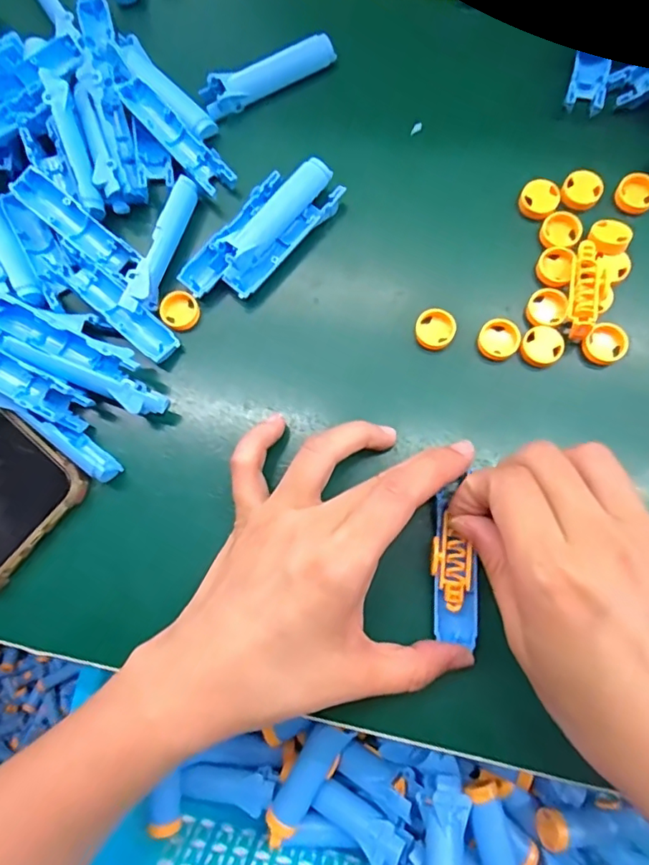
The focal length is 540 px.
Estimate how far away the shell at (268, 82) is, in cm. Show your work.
Opposite edges: (204, 100), (333, 47)
True span ≈ 7.9 cm
Span in pixels = √((333 − 204)² + (100 − 47)²) = 139 px
Depth = focal length × true span ÷ span in pixels = 540 × 7.9 ÷ 139 = 30.7 cm
